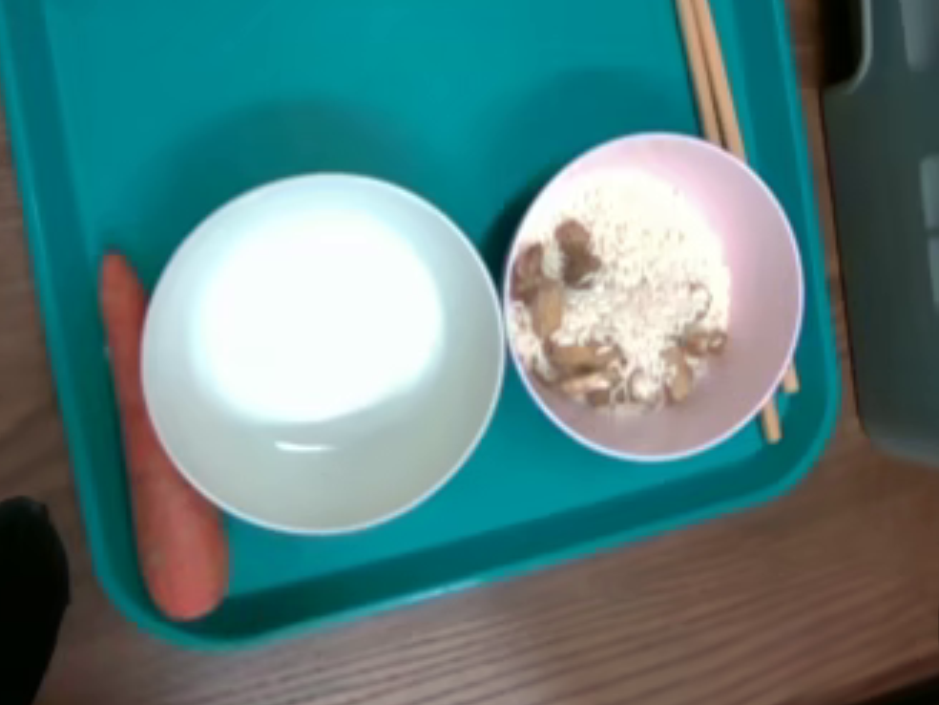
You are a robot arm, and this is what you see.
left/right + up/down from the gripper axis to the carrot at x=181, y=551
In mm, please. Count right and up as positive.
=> [-111, -167]
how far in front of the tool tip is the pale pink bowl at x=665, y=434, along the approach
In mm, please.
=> 215
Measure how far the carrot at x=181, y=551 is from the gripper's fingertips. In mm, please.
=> 259
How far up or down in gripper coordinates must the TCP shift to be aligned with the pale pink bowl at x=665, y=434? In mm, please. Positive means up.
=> -158
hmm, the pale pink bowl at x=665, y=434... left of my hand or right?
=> right
